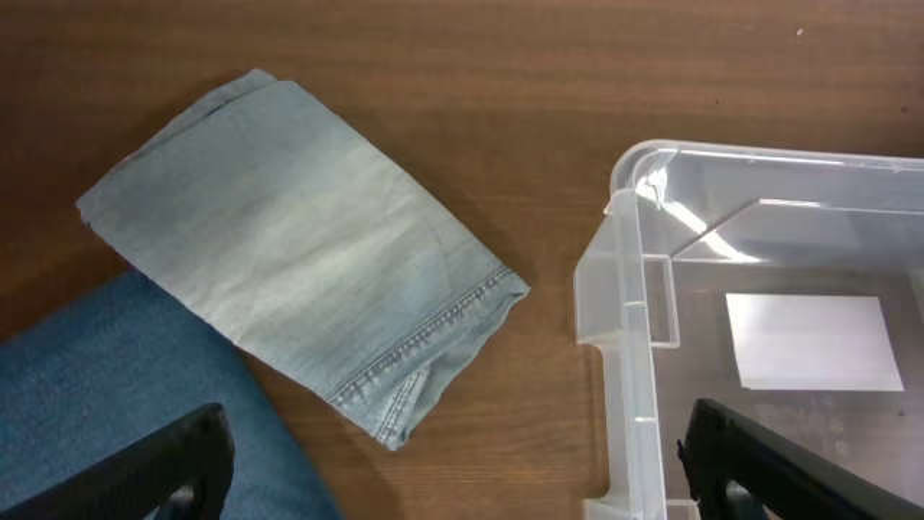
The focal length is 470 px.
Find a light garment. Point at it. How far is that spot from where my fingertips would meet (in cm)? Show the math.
Where the fingertips would meet: pixel (458, 427), depth ≈ 9.5 cm
Light garment: pixel (257, 208), depth ≈ 30.3 cm
Ahead = object depth - fingertip depth = 30.3 - 9.5 = 20.8 cm
Right of the fingertips ≈ -13.3 cm
Down from the fingertips ≈ -6.8 cm
Total distance = √(ahead² + right² + down²) = √(20.8² + (-13.3)² + (-6.8)²) = 25.6 cm
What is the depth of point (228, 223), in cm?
29.6
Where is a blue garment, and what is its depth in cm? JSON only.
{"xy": [123, 361], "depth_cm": 26.8}
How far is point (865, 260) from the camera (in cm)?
35.6
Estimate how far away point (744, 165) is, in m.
0.241
